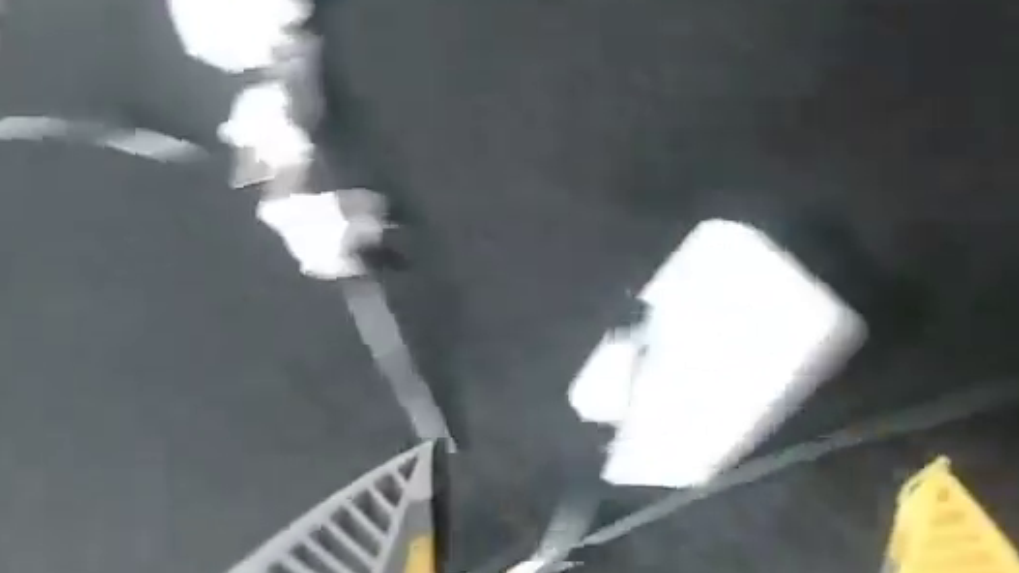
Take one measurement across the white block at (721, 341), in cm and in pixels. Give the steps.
Physical size: about 6.4 cm
Opposite edges: (605, 458), (800, 264)
Size in the image = sqrt((800 - 605)^2 + (458 - 264)^2) = 275 px
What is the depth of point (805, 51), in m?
0.20
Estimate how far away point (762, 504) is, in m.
0.19
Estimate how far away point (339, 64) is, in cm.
28.8
